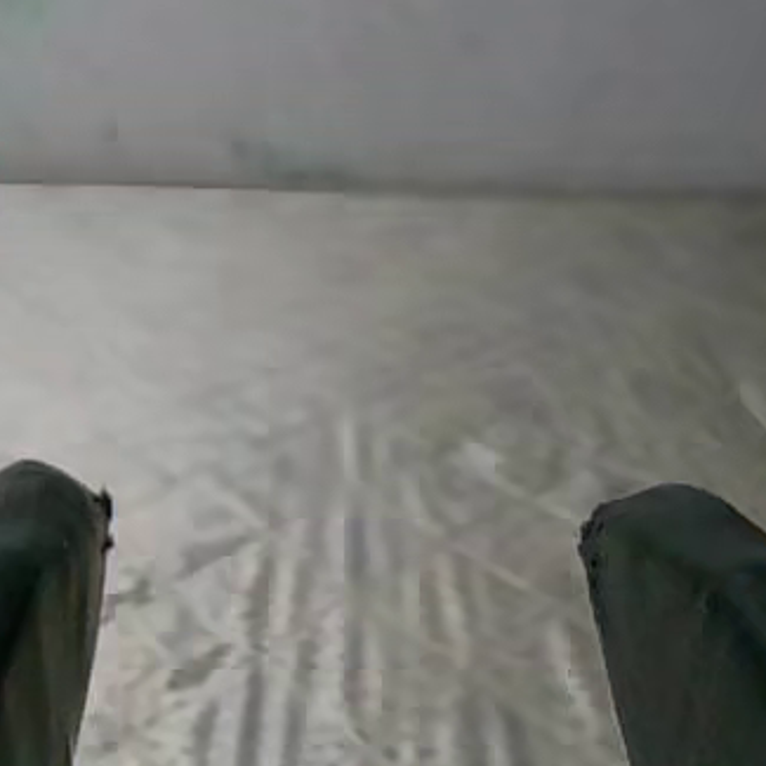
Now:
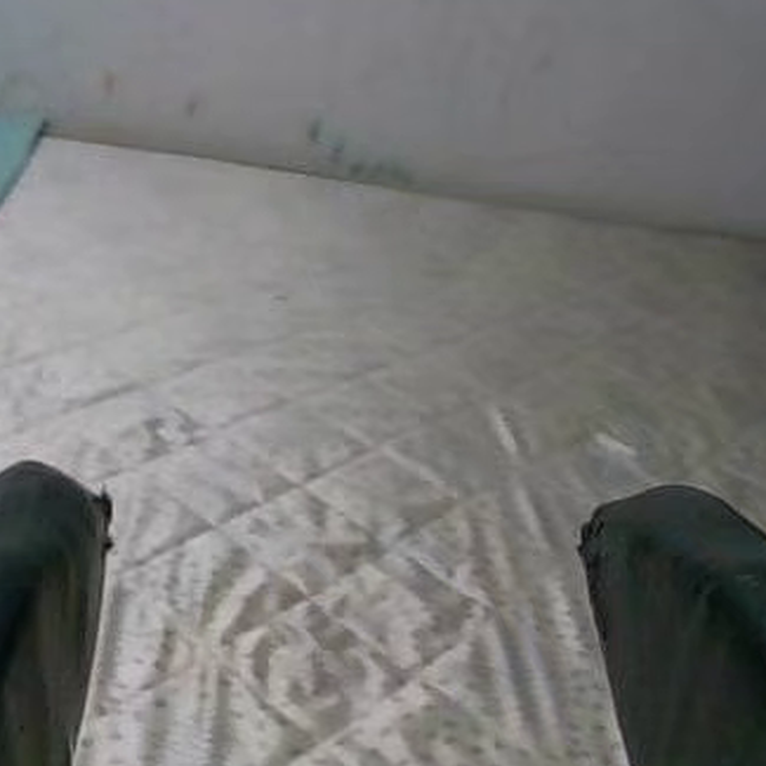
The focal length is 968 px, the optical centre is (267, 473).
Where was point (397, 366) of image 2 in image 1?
[256, 386]
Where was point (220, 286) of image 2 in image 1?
[92, 318]
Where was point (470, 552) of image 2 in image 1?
[260, 592]
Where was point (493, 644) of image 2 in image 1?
[246, 699]
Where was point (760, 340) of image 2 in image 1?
[712, 314]
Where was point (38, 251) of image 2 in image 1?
out of view
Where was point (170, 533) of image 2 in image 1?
out of view
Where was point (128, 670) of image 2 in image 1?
out of view
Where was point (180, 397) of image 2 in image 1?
out of view
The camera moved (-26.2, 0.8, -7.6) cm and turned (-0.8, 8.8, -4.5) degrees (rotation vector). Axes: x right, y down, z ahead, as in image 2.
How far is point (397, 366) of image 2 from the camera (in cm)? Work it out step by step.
Same point in image 1: (256, 386)
Lens distortion: small
Corrected for the turn = (256, 386) rotated by (0.8, -8.8, 4.5) degrees = (113, 365)
Disparity in x = 113 - 397 = -284 px
Pixels from centre = 113 - 267 = -154 px
Depth = (focal length · move right - pixels from centre · move ahead) / disparity = (968 · (-26.2) - (-154) · (-7.6)) / (-284) = (-25361.6 - 1170.4) / (-284) = -26532 / (-284) = 93.4 cm
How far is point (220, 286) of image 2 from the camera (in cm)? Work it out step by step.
Same point in image 1: (92, 318)
Lens distortion: small
Corrected for the turn = (92, 318) rotated by (0.8, -8.8, 4.5) degrees = (-54, 278)
Disparity in x = -54 - 220 = -274 px
Pixels from centre = -54 - 267 = -321 px
Depth = (focal length · move right - pixels from centre · move ahead) / disparity = (968 · (-26.2) - (-321) · (-7.6)) / (-274) = (-25361.6 - 2439.6) / (-274) = -27801.2 / (-274) = 101.5 cm
